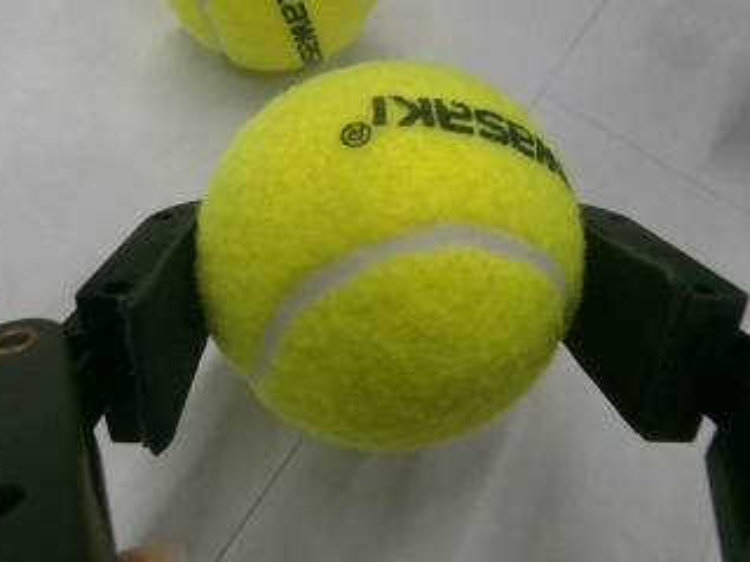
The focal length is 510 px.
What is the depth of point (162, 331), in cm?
8.1
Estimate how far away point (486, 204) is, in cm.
7.0
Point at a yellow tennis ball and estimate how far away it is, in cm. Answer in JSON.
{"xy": [392, 235], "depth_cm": 6.8}
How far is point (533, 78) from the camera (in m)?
0.183
